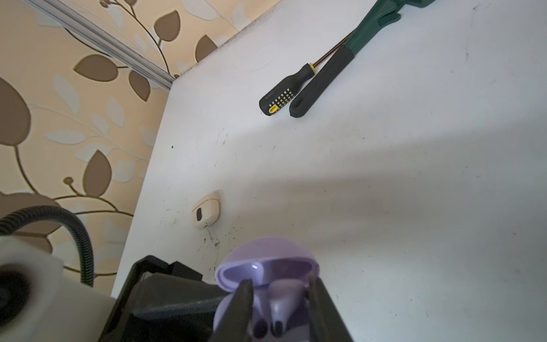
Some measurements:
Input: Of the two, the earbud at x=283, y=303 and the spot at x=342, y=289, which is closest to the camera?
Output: Should be the earbud at x=283, y=303.
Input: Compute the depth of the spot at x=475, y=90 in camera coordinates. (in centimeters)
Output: It's 19.0 cm away.
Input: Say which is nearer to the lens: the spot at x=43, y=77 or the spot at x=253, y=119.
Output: The spot at x=253, y=119 is closer to the camera.
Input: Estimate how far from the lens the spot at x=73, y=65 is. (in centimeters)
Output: About 57.3 cm from the camera.
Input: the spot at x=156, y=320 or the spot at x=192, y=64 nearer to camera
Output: Looks like the spot at x=156, y=320.
